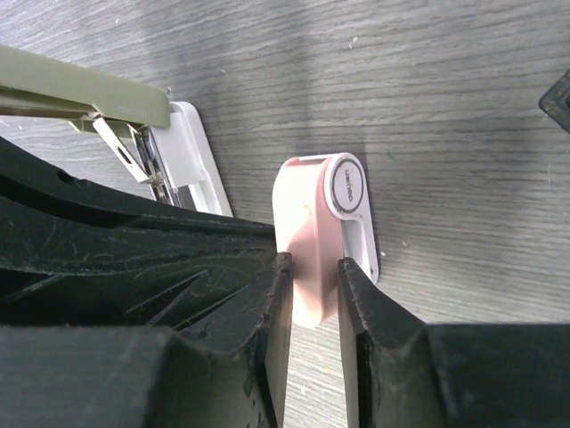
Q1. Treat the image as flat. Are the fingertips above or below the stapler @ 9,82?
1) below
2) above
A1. 1) below

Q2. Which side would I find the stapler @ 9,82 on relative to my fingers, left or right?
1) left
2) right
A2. 1) left

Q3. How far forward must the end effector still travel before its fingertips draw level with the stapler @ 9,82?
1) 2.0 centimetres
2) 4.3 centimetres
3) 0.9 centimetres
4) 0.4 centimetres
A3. 2) 4.3 centimetres

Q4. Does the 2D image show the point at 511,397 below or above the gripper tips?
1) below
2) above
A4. 1) below

